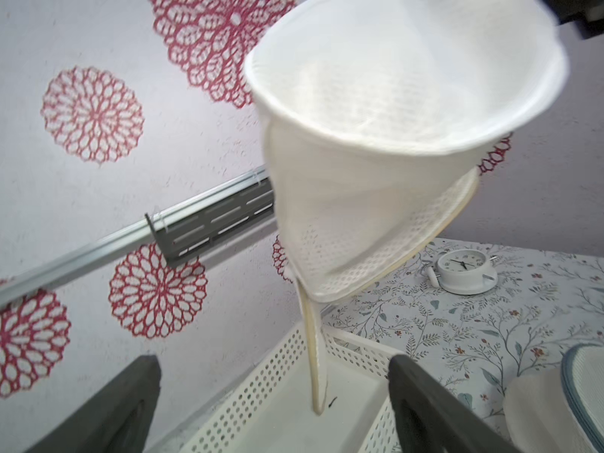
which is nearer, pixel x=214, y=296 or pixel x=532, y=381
pixel x=532, y=381
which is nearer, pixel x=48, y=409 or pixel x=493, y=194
pixel x=48, y=409
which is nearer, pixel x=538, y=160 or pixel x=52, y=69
pixel x=52, y=69
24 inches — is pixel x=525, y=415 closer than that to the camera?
Yep
